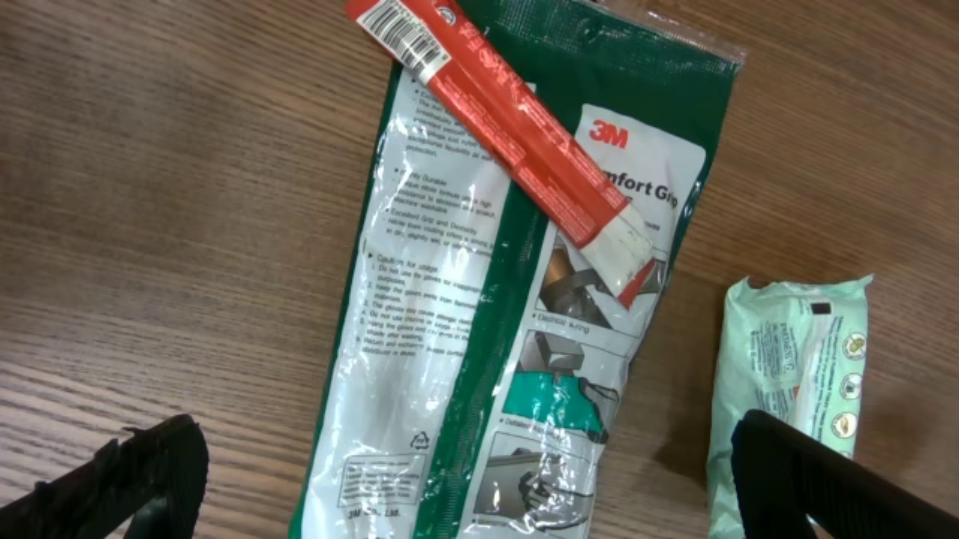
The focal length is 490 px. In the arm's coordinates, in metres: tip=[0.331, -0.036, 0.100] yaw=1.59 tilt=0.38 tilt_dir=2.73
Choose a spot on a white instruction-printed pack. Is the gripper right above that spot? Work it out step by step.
White instruction-printed pack: pixel (490, 337)
Spot straight below the gripper: (436, 326)
Error right in the image ≈ 0.023 m
Error up in the image ≈ -0.005 m
Image right, in the arm's axes = (cos(yaw), sin(yaw)) = (cos(1.59), sin(1.59)) = (-0.019, 1.000)
Image up, in the arm's axes = (-sin(yaw), cos(yaw)) = (-1.000, -0.019)
Move = error right × image right + error up × image up = 0.023 × (-0.019, 1.000) + (-0.005) × (-1.000, -0.019) = (0.005, 0.023) m
Goal = tip + move = (0.331, -0.036) + (0.005, 0.023) = (0.336, -0.013) m
Length of the move = √(0.005² + 0.023²) = 0.024 m
Lined up (within 0.02 m)? 0.024 ≥ 0.02, so no
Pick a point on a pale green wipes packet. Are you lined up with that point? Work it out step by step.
Pale green wipes packet: pixel (790, 364)
Spot straight below the gripper: (436, 326)
Error right in the image ≈ 0.150 m
Error up in the image ≈ -0.018 m
Image right, in the arm's axes = (cos(yaw), sin(yaw)) = (cos(1.59), sin(1.59)) = (-0.019, 1.000)
Image up, in the arm's axes = (-sin(yaw), cos(yaw)) = (-1.000, -0.019)
Move = error right × image right + error up × image up = 0.150 × (-0.019, 1.000) + (-0.018) × (-1.000, -0.019) = (0.015, 0.150) m
Goal = tip + move = (0.331, -0.036) + (0.015, 0.150) = (0.346, 0.114) m
Length of the move = √(0.015² + 0.150²) = 0.151 m
Lined up (within 0.02 m)? 0.151 ≥ 0.02, so no
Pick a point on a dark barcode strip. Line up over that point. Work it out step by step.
Dark barcode strip: pixel (391, 23)
Spot straight below the gripper: (436, 326)
Error right in the image ≈ -0.016 m
Error up in the image ≈ 0.110 m
Image right, in the arm's axes = (cos(yaw), sin(yaw)) = (cos(1.59), sin(1.59)) = (-0.019, 1.000)
Image up, in the arm's axes = (-sin(yaw), cos(yaw)) = (-1.000, -0.019)
Move = error right × image right + error up × image up = -0.016 × (-0.019, 1.000) + 0.110 × (-1.000, -0.019) = (-0.110, -0.018) m
Goal = tip + move = (0.331, -0.036) + (-0.110, -0.018) = (0.221, -0.054) m
Length of the move = √((-0.110)² + (-0.018)²) = 0.111 m
Lined up before the move (within 0.02 m)? 0.111 ≥ 0.02, so no
